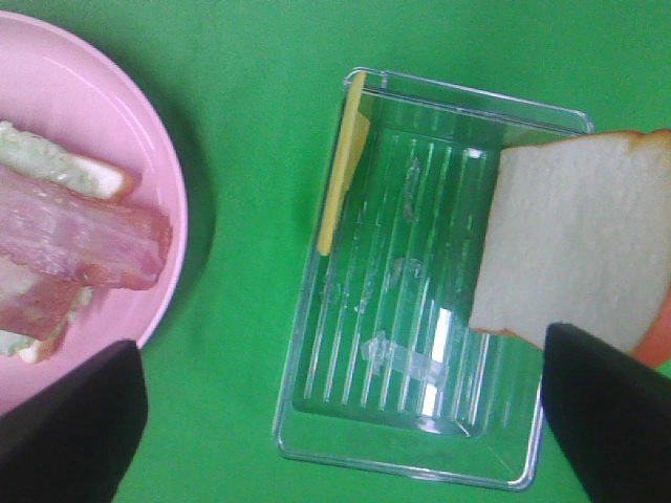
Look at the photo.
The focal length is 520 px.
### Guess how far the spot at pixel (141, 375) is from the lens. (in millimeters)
The spot at pixel (141, 375) sits about 118 millimeters away.

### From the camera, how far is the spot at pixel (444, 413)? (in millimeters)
The depth is 312 millimeters.

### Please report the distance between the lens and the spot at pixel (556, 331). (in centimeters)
Depth: 11.4 centimeters.

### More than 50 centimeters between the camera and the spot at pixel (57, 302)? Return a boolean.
False

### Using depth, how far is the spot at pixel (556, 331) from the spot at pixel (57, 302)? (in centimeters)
Somewhere around 24.0 centimeters.

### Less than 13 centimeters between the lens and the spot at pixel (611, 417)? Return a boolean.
True

